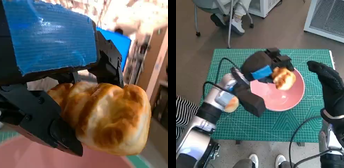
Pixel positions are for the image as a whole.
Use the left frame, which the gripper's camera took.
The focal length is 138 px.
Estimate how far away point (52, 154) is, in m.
0.255
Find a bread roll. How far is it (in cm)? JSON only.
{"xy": [107, 117], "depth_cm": 9.0}
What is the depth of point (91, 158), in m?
0.261
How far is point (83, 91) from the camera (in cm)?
11.2
